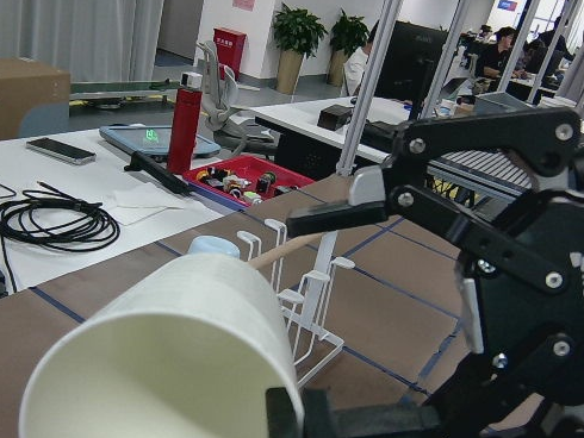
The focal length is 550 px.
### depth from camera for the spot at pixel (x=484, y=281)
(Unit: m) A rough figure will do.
0.20

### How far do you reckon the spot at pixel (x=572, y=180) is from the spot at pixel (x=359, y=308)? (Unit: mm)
695

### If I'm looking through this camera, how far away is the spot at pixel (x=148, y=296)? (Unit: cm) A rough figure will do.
16

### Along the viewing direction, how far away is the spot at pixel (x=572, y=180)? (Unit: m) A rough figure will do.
0.22

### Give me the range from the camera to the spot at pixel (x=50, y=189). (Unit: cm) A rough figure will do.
116

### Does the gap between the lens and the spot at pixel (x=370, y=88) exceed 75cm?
yes

